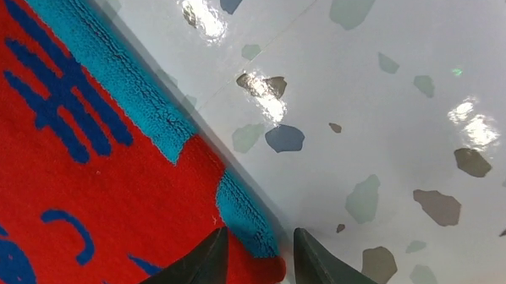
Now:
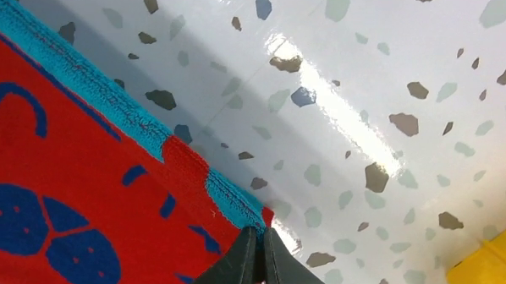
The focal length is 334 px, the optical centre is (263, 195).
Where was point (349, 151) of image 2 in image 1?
[342, 225]
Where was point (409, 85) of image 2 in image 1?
[457, 152]
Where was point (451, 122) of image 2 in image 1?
out of view
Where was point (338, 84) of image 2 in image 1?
[339, 129]
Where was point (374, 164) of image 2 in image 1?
[379, 249]
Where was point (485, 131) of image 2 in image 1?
out of view
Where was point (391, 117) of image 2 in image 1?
[416, 193]
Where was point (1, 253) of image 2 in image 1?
out of view
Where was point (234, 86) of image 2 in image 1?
[188, 108]
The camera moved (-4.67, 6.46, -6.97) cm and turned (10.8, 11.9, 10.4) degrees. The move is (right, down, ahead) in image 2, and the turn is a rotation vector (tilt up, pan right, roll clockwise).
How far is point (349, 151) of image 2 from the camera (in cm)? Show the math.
Match in image 1: (342, 225)
Lens distortion: small
Without the rotation = (342, 225) rotated by (-10.8, -11.9, -10.4) degrees = (283, 280)
Parallax in y = 280 − 151 = 129 px
Pixels from centre = 280 − 195 = 85 px
Depth = (focal length × move down − pixels from centre × move ahead) ÷ parallax = (334 × 6.46 − 85 × (-6.97)) ÷ 129 = (2157.64 − (-592.45)) ÷ 129 = 2750.09 ÷ 129 = 21.3 cm
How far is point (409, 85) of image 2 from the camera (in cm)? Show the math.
Match in image 1: (457, 152)
Lens distortion: small
Without the rotation = (457, 152) rotated by (-10.8, -11.9, -10.4) degrees = (367, 191)
Parallax in y = 191 − 85 = 106 px
Pixels from centre = 191 − 195 = -4 px
Depth = (focal length × move down − pixels from centre × move ahead) ÷ parallax = (334 × 6.46 − (-4) × (-6.97)) ÷ 106 = (2157.64 − 27.88) ÷ 106 = 2129.76 ÷ 106 = 20.1 cm
